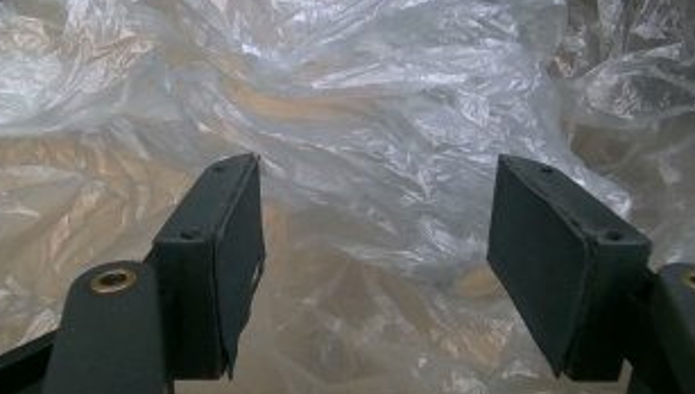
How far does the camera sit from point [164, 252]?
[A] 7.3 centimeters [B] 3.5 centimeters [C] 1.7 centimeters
[A] 7.3 centimeters
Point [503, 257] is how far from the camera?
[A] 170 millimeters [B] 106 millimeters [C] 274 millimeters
[B] 106 millimeters
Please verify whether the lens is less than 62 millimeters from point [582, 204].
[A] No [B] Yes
[A] No
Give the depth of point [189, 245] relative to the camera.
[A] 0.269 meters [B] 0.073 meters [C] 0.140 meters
[B] 0.073 meters
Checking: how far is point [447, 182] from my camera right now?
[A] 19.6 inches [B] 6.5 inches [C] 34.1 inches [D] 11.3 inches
[B] 6.5 inches
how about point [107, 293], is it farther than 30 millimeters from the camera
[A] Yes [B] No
[A] Yes
